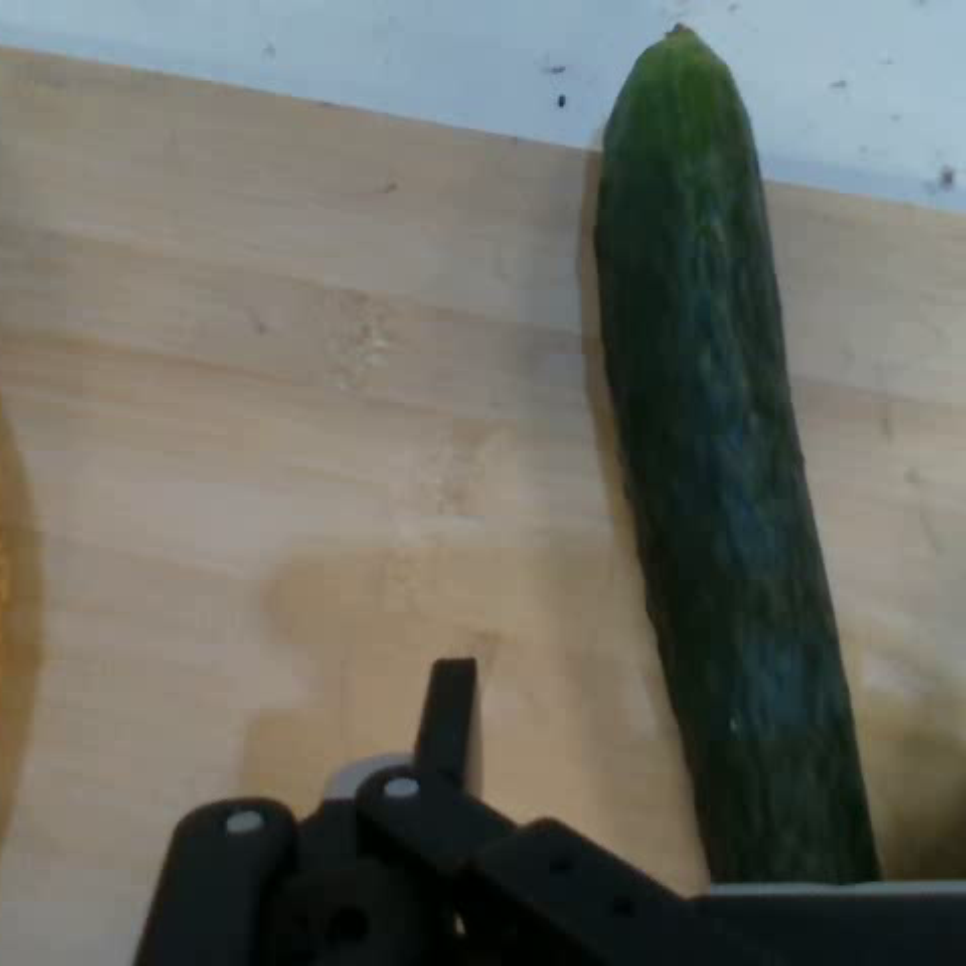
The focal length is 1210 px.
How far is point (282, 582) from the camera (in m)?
0.30
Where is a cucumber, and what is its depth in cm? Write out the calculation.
Location: (693, 341)
Opposite edges: (627, 479), (799, 449)
Apparent size = √((799 − 627)² + (479 − 449)²) = 175 px
Physical size ≈ 3.7 cm
Depth = focal length × physical size / apparent size = 1210 × 3.7 / 175 = 25.6 cm
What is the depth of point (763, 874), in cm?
24.5
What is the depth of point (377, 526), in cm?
29.9
